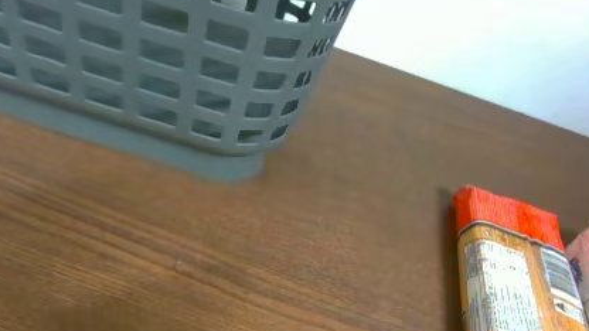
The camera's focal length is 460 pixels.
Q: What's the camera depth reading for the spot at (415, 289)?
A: 0.321m.
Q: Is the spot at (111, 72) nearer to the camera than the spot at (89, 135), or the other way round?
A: It looks like the spot at (111, 72) is nearer.
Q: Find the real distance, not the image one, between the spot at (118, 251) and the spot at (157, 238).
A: ~0.026m
